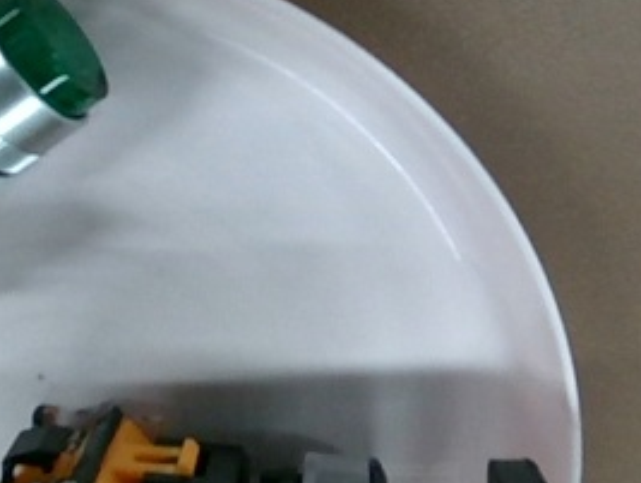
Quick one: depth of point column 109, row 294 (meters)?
0.173 m

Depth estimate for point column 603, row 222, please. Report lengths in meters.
0.171 m

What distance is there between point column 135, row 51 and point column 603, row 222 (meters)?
0.089 m

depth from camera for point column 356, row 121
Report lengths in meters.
0.158 m

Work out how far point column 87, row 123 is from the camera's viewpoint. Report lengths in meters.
0.161 m

